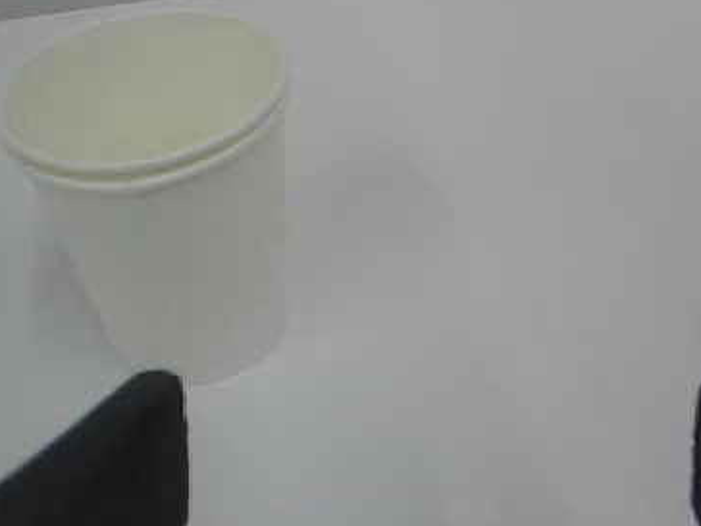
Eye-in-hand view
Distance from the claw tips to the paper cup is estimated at 182 mm.
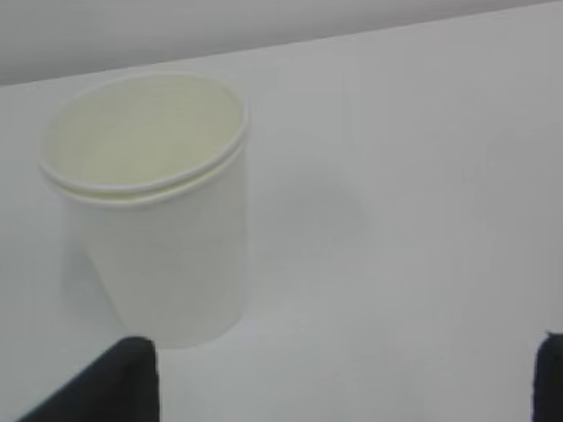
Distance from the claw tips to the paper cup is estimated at 181 mm.
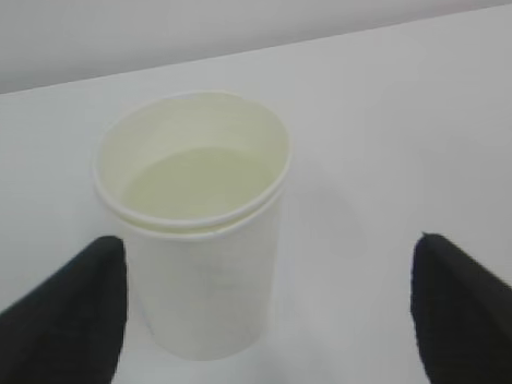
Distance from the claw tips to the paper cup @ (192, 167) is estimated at 107 mm.
